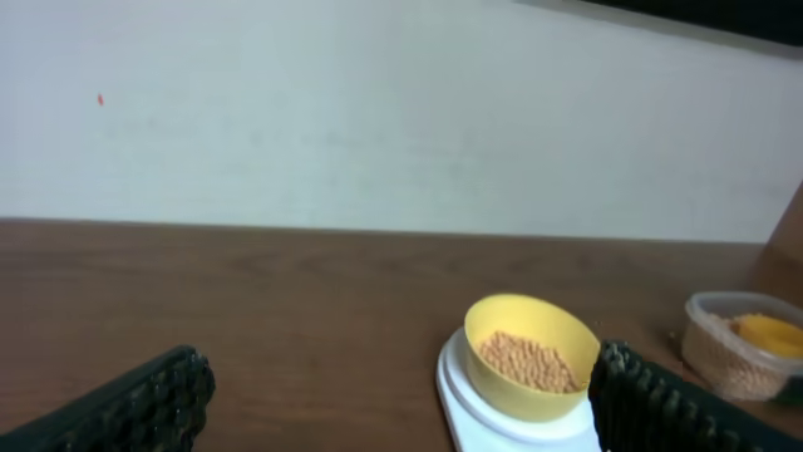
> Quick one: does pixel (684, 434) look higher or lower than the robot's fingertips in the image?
lower
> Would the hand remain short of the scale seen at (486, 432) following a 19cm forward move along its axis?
no
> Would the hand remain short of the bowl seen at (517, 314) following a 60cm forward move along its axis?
no
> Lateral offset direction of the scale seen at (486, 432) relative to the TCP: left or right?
right
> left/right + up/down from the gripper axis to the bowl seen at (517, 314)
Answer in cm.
11.1cm to the right and 18.2cm down
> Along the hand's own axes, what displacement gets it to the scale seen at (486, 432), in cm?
6.5cm to the right, 21.9cm down and 14.9cm forward
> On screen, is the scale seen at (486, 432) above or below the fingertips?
below
